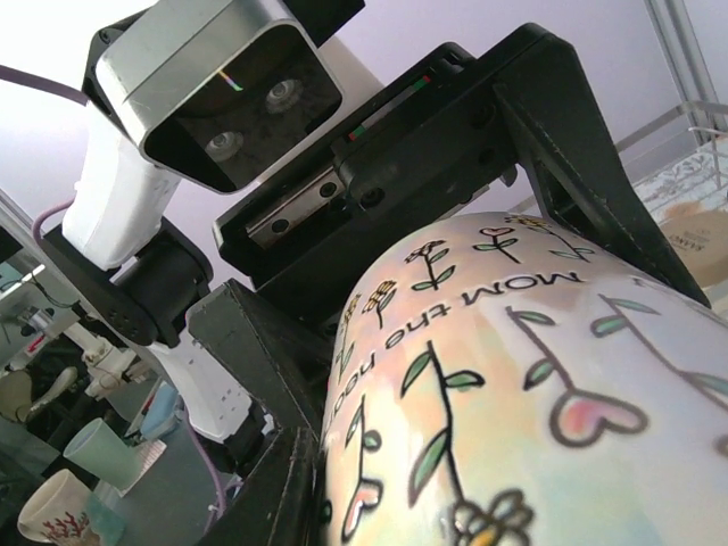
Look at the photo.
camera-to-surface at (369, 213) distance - 0.150 meters
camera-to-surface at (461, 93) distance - 0.135 meters
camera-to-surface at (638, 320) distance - 0.068 meters
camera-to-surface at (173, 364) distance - 0.500 meters
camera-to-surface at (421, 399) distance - 0.067 meters
